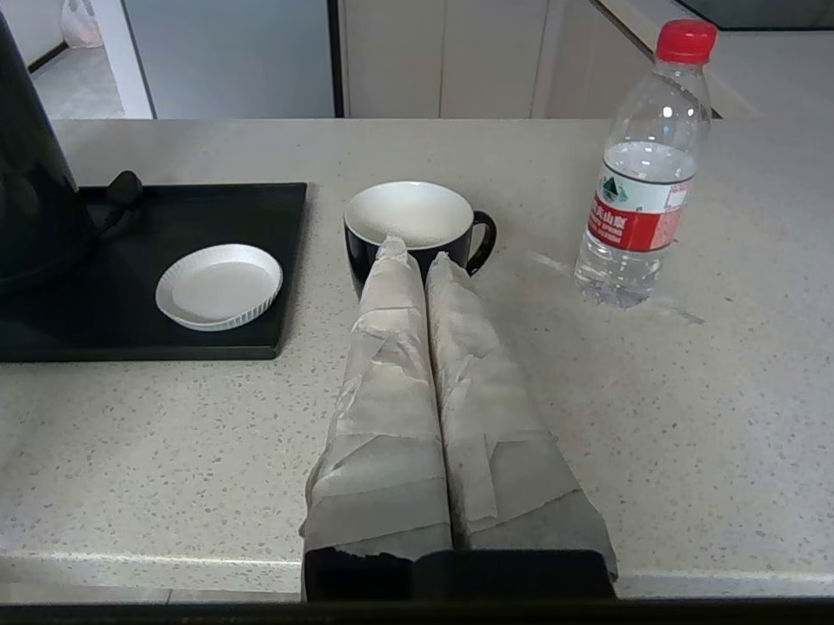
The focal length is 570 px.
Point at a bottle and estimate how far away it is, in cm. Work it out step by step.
Pixel: (660, 127)
Endpoints: (605, 147), (694, 174)
Span in the image = √((694 − 605)² + (174 − 147)²) = 93 px
Physical span ≈ 5.8 cm
Distance from the camera = focal length × physical span ÷ span in the image = 570 × 5.8 ÷ 93 = 35.5 cm
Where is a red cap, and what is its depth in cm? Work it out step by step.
Pixel: (687, 37)
Endpoints: (659, 38), (713, 44)
Span in the image = √((713 − 659)² + (44 − 38)²) = 54 px
Physical span ≈ 3.0 cm
Distance from the camera = focal length × physical span ÷ span in the image = 570 × 3.0 ÷ 54 = 31.7 cm
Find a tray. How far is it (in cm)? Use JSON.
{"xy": [88, 318], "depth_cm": 44.5}
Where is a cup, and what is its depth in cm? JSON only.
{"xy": [420, 211], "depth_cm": 41.8}
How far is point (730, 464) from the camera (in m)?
0.351
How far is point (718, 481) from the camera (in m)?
0.343
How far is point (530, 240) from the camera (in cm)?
51.5
